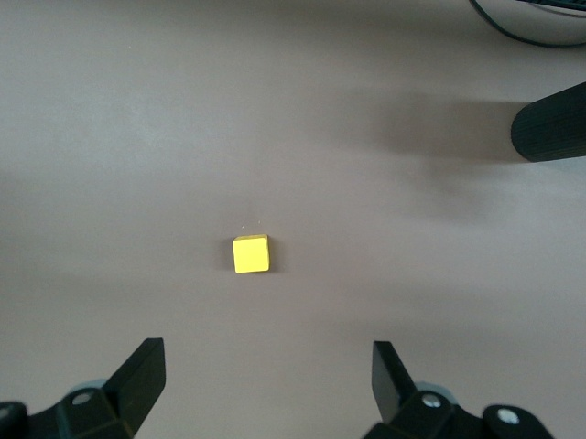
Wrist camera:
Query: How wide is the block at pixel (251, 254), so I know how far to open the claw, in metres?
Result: Approximately 0.054 metres.
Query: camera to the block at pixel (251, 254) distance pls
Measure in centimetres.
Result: 52.6 centimetres or so.
